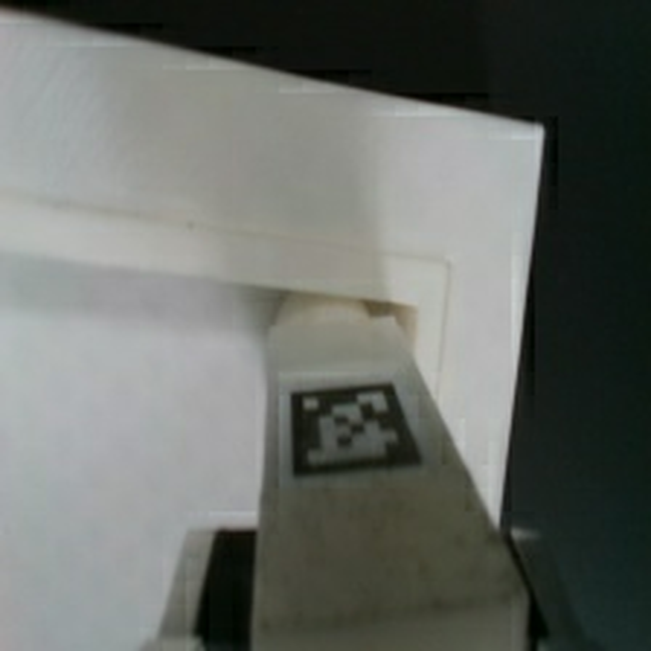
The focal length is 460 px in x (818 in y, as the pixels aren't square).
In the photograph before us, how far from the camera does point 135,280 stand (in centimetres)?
13.1

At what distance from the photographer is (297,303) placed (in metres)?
0.110

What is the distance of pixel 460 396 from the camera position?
11.8 cm

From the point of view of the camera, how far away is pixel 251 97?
100 mm

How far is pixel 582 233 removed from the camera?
14.6 centimetres

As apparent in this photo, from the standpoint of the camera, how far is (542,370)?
15.2 centimetres

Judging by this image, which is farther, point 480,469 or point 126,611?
point 126,611

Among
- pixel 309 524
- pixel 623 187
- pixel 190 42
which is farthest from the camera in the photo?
pixel 623 187

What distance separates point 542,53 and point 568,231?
0.032m

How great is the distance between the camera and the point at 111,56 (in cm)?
9.6

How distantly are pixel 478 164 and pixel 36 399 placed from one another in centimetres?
12.7

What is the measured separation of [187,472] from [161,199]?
0.058 meters

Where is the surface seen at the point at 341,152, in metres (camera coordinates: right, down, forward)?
(0.003, -0.022, 0.105)

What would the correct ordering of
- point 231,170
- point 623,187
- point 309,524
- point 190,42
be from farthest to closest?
point 623,187, point 190,42, point 231,170, point 309,524

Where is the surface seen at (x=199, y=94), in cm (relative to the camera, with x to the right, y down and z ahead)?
(-2.8, -2.7, 9.9)

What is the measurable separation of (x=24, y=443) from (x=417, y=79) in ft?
0.422

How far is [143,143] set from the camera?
10.0 centimetres

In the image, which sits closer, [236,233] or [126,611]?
[236,233]

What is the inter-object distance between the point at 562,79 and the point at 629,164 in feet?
0.093

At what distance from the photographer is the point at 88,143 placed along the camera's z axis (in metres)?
0.099

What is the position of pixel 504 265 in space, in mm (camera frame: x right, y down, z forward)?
(43, -8, 114)

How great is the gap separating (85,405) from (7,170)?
0.049m

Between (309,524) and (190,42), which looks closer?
(309,524)
